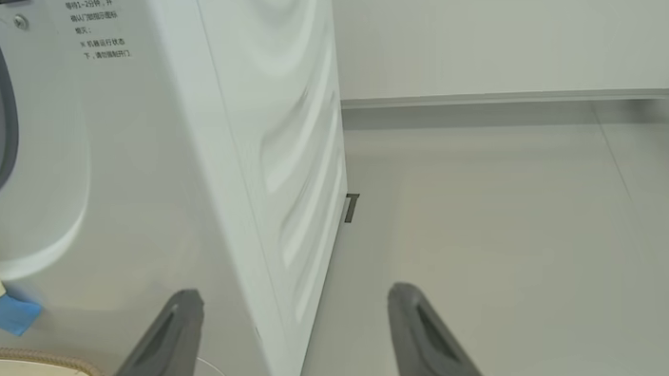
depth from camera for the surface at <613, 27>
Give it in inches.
Somewhere near 32.3 in.
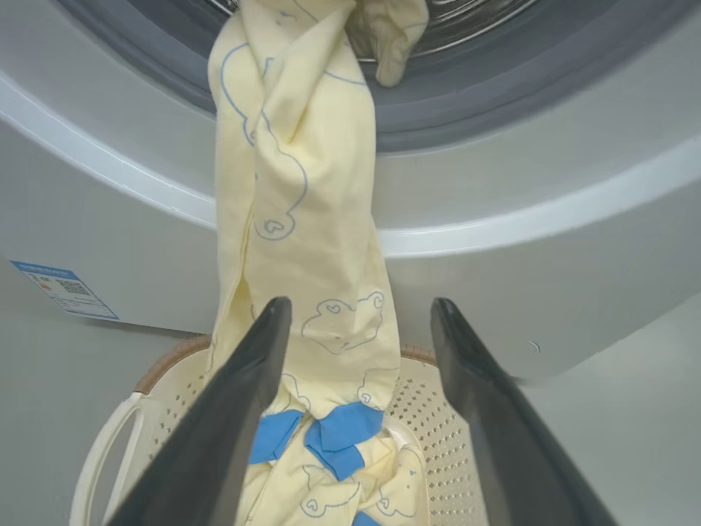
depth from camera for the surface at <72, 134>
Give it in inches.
Somewhere near 8.5 in.
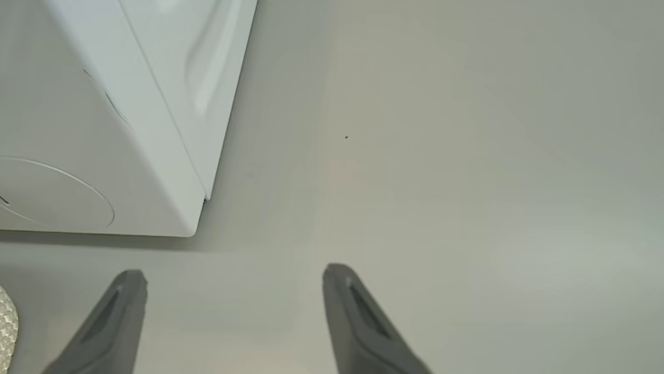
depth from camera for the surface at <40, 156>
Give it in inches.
Somewhere near 10.7 in.
